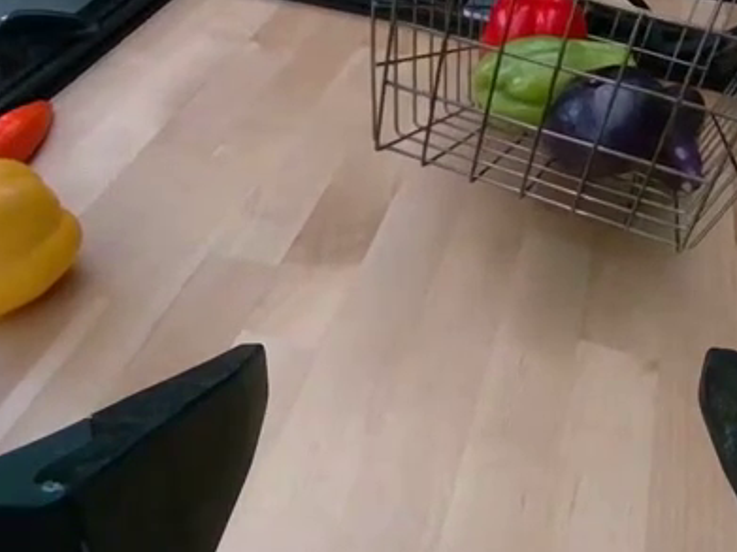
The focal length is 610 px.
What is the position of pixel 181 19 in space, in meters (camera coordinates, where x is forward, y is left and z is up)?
(0.568, 0.167, 0.232)

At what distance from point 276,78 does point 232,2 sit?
135 mm

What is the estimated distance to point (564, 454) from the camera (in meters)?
0.297

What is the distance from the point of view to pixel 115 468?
0.069 meters

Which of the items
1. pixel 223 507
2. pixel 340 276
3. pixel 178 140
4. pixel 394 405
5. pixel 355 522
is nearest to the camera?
pixel 223 507

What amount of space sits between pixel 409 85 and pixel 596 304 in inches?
9.75

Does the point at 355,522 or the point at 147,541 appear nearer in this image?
the point at 147,541

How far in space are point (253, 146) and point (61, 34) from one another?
202 mm

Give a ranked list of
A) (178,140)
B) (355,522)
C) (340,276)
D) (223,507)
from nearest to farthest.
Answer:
(223,507)
(355,522)
(340,276)
(178,140)

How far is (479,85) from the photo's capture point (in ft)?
1.251

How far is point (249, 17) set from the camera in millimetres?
571

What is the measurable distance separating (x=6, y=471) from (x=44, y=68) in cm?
50.8

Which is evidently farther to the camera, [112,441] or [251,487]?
[251,487]

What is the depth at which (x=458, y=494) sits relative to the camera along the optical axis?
28.7cm

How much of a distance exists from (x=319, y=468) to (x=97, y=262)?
0.631 ft

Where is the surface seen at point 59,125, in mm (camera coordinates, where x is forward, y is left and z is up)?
(471, 226, 111)

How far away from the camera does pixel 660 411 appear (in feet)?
1.019

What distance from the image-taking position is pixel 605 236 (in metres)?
0.392

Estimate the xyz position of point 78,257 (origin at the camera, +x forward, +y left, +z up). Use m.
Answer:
(0.387, 0.175, 0.012)

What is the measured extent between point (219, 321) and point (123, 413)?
27.8 cm

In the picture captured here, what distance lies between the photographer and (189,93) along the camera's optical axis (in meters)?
0.495

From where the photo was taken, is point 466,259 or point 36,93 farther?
point 36,93

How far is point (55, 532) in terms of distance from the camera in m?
0.061
